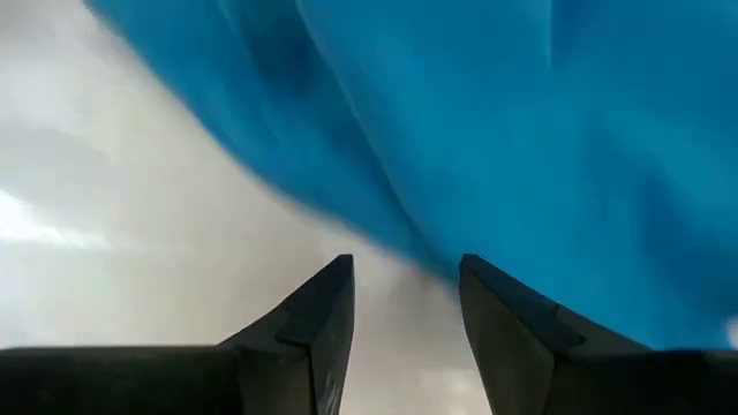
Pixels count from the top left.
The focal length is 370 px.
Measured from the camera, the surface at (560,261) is 14.7 cm away.
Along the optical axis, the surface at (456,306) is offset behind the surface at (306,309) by 7.7 cm.
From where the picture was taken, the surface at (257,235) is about 15.1 cm away.
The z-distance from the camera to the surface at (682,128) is 14.0 cm.
